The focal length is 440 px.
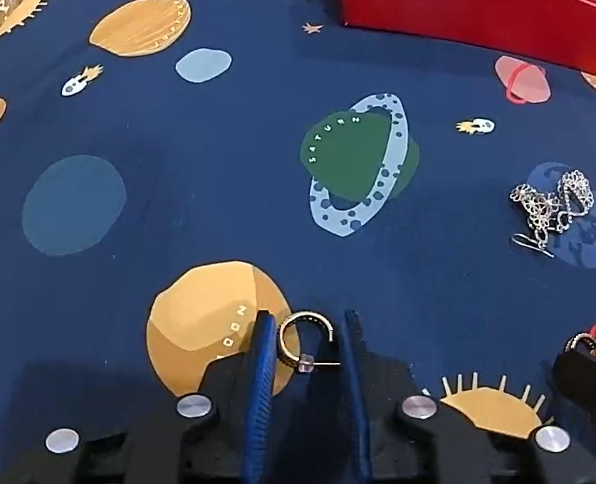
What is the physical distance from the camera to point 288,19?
203mm

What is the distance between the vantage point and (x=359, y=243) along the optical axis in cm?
14.9

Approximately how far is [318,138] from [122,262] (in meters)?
0.09

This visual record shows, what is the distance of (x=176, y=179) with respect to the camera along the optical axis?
15.2 cm

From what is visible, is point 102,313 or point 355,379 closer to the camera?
point 355,379

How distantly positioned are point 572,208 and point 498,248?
0.169 feet

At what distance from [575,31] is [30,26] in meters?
0.31

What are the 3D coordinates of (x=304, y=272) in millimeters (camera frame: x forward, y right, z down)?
(142, 2, 10)

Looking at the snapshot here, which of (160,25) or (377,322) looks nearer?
(377,322)

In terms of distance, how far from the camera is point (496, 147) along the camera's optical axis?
0.585 feet

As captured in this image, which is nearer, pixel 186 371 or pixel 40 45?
pixel 186 371

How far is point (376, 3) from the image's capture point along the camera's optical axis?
7.53 inches

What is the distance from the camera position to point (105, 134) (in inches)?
6.20

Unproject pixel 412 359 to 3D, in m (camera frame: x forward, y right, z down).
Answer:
(0.133, 0.036, 0.038)

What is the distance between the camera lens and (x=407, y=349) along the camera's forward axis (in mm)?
134

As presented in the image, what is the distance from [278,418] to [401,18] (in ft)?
0.63

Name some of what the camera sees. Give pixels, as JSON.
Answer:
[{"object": "gold hoop earring", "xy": [300, 343]}]

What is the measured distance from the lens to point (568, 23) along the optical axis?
0.621ft
